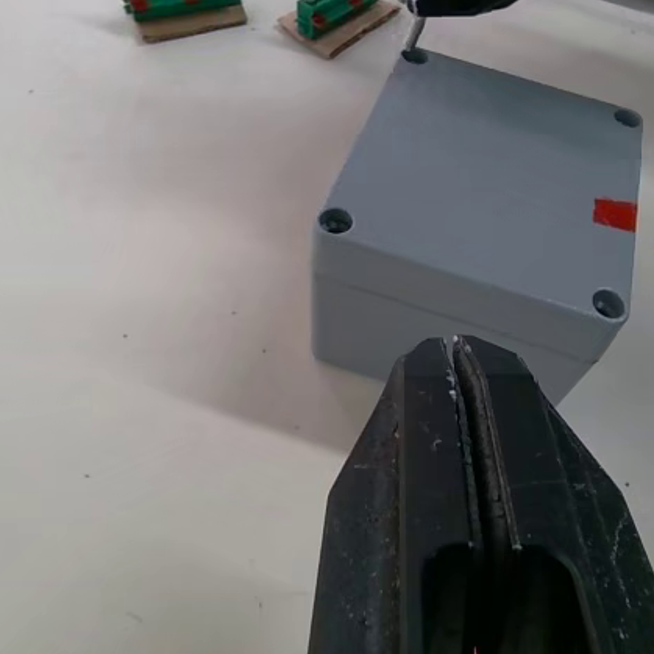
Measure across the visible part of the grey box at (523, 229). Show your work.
Actual size ~ 7.3 cm
Edge pixels: (325, 206), (632, 242)
Size in pixels = sqrt((632 - 325)**2 + (242 - 206)**2) = 309 px
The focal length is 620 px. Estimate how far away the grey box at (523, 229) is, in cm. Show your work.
Depth = focal length * actual size / size in pixels = 620 * 7.3 / 309 = 14.6 cm
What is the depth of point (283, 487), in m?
0.16
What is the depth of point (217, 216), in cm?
20.6
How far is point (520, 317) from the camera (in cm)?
13.9
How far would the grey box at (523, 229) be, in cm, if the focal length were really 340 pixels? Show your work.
Depth = focal length * actual size / size in pixels = 340 * 7.3 / 309 = 8.0 cm
